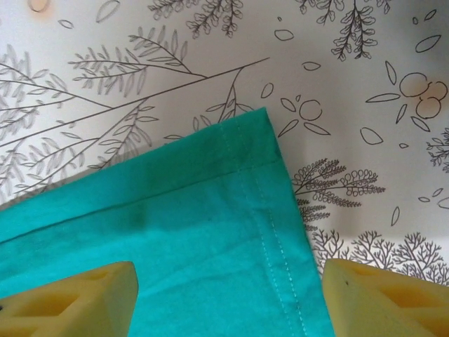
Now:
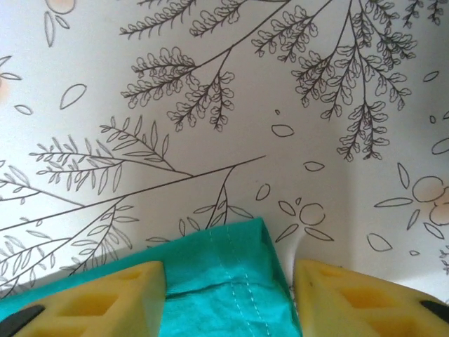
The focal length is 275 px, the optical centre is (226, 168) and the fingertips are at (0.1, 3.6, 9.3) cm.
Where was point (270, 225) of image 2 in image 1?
[273, 120]
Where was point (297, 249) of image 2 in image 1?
[297, 143]
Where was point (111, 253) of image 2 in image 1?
[132, 151]
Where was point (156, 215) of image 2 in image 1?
[174, 114]
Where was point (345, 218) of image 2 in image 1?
[340, 113]
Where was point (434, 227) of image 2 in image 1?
[420, 121]
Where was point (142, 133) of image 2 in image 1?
[164, 41]
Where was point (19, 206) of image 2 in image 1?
[57, 109]
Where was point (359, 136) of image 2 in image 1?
[350, 38]
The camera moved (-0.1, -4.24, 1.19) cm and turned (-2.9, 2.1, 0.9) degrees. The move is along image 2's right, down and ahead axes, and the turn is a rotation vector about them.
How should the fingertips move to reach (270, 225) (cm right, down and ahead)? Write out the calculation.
In image 1: (273, 120)
Lens distortion: small
With the camera's turn undone = (273, 120) rotated by (2.9, -2.1, -0.9) degrees = (262, 105)
Disparity in y = 105 - 225 = -120 px
Pixels from centre = 105 - 168 = -63 px
Depth = (focal length * move down - pixels from centre * move ahead) / disparity = (275 * (-4.24) - (-63) * 1.19) / (-120) = (-1166 - (-74.97)) / (-120) = -1091.03 / (-120) = 9.1 cm
Right of the camera = (x - centre x) * depth / focal length = (270 - 226) * 9.1 / 275 = 1.5 cm
Down from the camera = (y - centre y) * depth / focal length = (225 - 168) * 9.1 / 275 = 1.9 cm
From the fingertips = (right, down, depth) - fingertips = (1.5, 1.9, 9.1) - (0.1, 3.6, 9.3) = (1.4, -1.7, -0.2) cm
Would the fingertips close on that exact spot? maybe
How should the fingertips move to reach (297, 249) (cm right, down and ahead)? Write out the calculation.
In image 1: (297, 143)
Lens distortion: small
With the camera's turn undone = (297, 143) rotated by (2.9, -2.1, -0.9) degrees = (286, 128)
Disparity in y = 128 - 249 = -121 px
Pixels from centre = 128 - 168 = -40 px
Depth = (focal length * move down - pixels from centre * move ahead) / disparity = (275 * (-4.24) - (-40) * 1.19) / (-121) = (-1166 - (-47.6)) / (-121) = -1118.4 / (-121) = 9.2 cm
Right of the camera = (x - centre x) * depth / focal length = (297 - 226) * 9.2 / 275 = 2.4 cm
Down from the camera = (y - centre y) * depth / focal length = (249 - 168) * 9.2 / 275 = 2.7 cm
From the fingertips = (right, down, depth) - fingertips = (2.4, 2.7, 9.2) - (0.1, 3.6, 9.3) = (2.3, -0.9, -0.1) cm
Would the fingertips close on that exact spot? maybe
